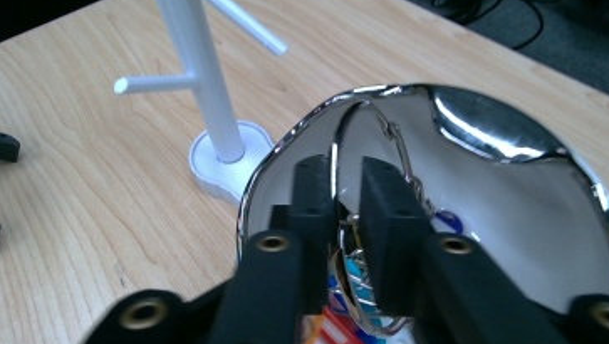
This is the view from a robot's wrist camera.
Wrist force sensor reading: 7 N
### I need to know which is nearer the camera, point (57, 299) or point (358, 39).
point (57, 299)

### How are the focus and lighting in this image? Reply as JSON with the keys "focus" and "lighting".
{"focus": "somewhat soft, with the gripper blurry", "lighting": "bright enough to see clearly, with reflections on the shiny metal"}

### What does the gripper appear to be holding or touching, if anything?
A thin shiny metal loop

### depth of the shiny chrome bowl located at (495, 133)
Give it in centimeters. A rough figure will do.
11

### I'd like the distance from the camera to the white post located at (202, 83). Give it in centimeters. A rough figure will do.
20

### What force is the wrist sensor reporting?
7 N

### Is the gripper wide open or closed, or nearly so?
Nearly closed

